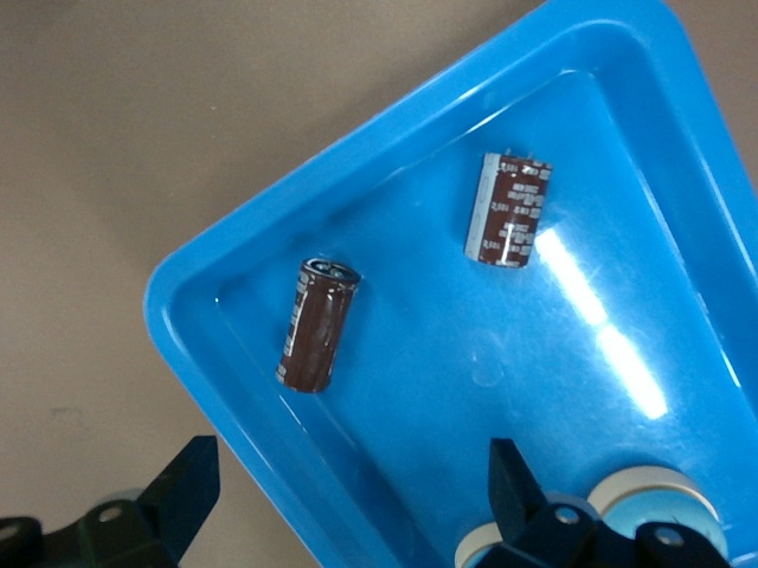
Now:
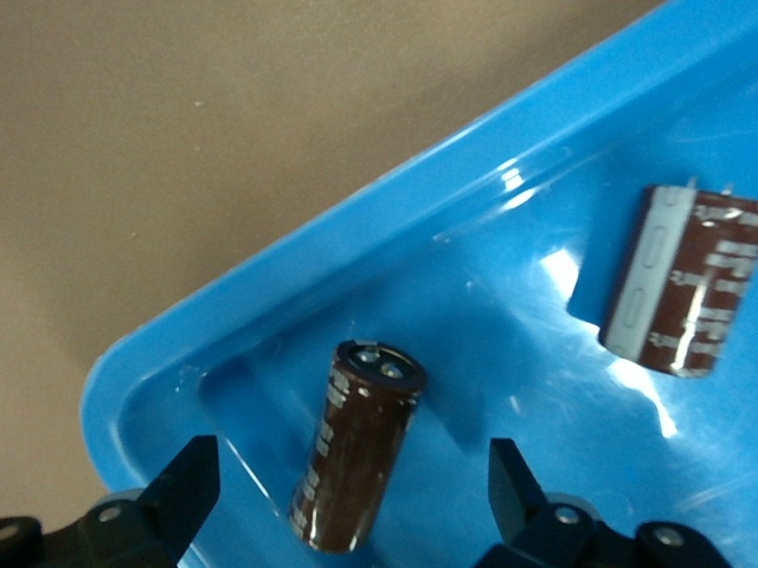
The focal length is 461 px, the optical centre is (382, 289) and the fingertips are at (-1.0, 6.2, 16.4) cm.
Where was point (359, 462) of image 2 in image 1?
[317, 329]
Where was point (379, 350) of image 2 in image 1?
[331, 265]
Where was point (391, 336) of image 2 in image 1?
[340, 256]
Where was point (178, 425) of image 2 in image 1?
[202, 316]
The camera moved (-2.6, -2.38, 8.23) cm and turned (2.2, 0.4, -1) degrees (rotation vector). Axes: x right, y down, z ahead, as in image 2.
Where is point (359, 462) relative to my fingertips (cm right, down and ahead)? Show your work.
Match in image 1: (317, 329)
Lens distortion: small
Without the rotation = (317, 329) rotated by (-2.2, -0.4, 1) degrees = (313, 346)
Shift in y = 346 - 462 = -116 px
Pixels from centre = 346 - 289 = 57 px
Depth = (focal length · move down - pixels from centre · move ahead) / shift = (461 · (-2.38) - 57 · 8.23) / (-116) = (-1097.18 - 469.11) / (-116) = -1566.29 / (-116) = 13.5 cm
Right of the camera = (x - centre x) · depth / focal length = (359 - 382) · 13.5 / 461 = -0.7 cm
Down from the camera = (y - centre y) · depth / focal length = (462 - 289) · 13.5 / 461 = 5.1 cm
From the fingertips = (right, down, depth) - fingertips = (-0.7, 5.1, 13.5) - (-1.0, 6.2, 16.4) = (0.3, -1.1, -2.9) cm
Between the fingers? maybe
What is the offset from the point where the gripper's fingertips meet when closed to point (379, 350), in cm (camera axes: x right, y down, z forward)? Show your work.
Match in image 1: (331, 265)
Lens distortion: small
Without the rotation = (331, 265) rotated by (-2.2, -0.4, 1) degrees = (328, 282)
Shift in y = 282 - 350 = -68 px
Pixels from centre = 282 - 289 = -7 px
Depth = (focal length · move down - pixels from centre · move ahead) / shift = (461 · (-2.38) - (-7) · 8.23) / (-68) = (-1097.18 - (-57.61)) / (-68) = -1039.57 / (-68) = 15.3 cm
Right of the camera = (x - centre x) · depth / focal length = (379 - 382) · 15.3 / 461 = -0.1 cm
Down from the camera = (y - centre y) · depth / focal length = (350 - 289) · 15.3 / 461 = 2.0 cm
From the fingertips = (right, down, depth) - fingertips = (-0.1, 2.0, 15.3) - (-1.0, 6.2, 16.4) = (0.9, -4.2, -1.1) cm
Between the fingers? no
